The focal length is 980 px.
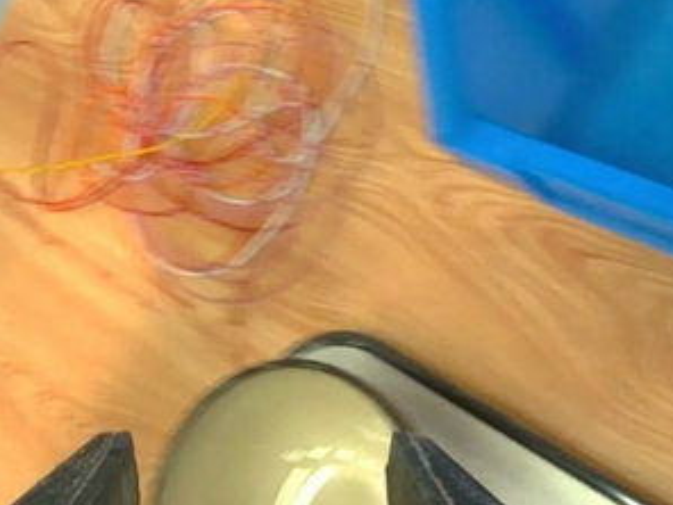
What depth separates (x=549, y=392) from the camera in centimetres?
40.1

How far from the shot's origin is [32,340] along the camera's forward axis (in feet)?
1.882

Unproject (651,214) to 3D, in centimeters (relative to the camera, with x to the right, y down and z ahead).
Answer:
(10.7, -1.2, 34.5)

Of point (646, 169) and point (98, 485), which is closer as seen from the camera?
point (98, 485)

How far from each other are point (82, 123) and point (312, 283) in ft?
0.702

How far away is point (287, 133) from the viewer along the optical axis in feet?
1.682

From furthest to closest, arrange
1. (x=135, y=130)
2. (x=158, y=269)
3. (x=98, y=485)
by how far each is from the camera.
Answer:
(x=135, y=130) > (x=158, y=269) > (x=98, y=485)

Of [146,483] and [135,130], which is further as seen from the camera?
[135,130]

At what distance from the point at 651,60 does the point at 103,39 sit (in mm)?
342

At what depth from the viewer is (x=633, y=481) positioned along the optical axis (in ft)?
1.225

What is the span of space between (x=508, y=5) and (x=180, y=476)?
22.9 centimetres

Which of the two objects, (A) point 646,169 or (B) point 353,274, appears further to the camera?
(B) point 353,274

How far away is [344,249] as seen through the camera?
0.474m

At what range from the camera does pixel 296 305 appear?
479mm

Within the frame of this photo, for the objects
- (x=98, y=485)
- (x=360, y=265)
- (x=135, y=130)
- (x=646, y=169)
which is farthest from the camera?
(x=135, y=130)

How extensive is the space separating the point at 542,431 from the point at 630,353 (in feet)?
0.151

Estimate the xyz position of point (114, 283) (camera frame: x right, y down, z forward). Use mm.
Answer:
(-127, 18, 551)

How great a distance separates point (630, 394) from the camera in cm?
38.4

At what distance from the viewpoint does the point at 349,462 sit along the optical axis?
0.414m

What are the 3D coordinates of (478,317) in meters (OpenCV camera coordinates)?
(0.060, 0.029, 0.427)

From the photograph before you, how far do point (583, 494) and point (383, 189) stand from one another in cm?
17.3

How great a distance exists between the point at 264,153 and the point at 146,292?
0.332ft

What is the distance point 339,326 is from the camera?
0.463 meters
